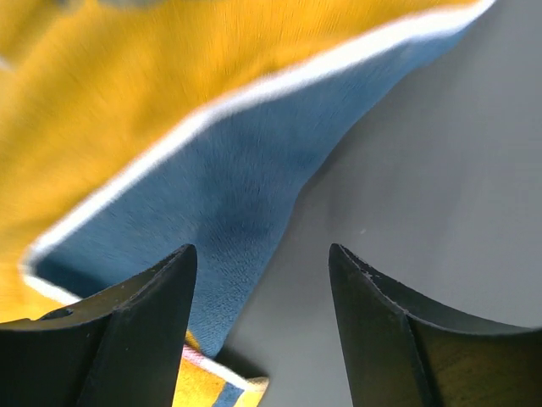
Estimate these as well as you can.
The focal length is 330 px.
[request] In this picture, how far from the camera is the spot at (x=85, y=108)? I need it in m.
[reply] 0.157 m
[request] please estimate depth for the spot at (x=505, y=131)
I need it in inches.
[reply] 5.7 in
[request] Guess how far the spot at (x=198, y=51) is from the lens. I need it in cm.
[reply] 14.9 cm
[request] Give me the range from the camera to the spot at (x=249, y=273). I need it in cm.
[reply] 16.8 cm
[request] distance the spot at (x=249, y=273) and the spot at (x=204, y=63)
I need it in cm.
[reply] 10.3 cm
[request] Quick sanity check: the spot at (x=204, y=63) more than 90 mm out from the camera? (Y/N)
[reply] Y
